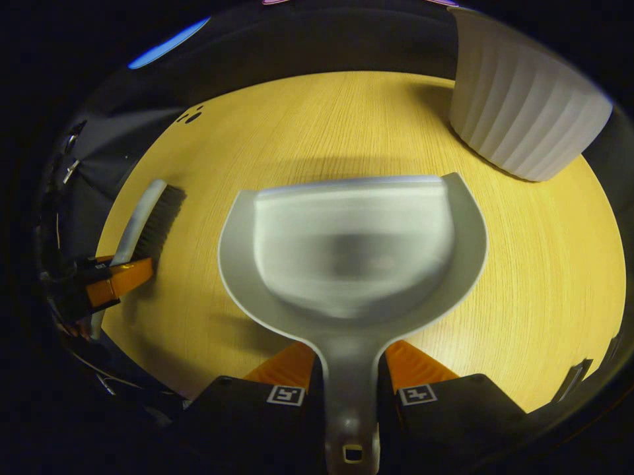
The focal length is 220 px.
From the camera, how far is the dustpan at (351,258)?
approximately 16.1 centimetres
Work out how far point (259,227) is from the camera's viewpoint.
approximately 18.7 centimetres
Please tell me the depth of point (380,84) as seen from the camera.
approximately 28.4 centimetres
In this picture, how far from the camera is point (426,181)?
approximately 15.5 centimetres
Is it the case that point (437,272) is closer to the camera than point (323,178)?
yes
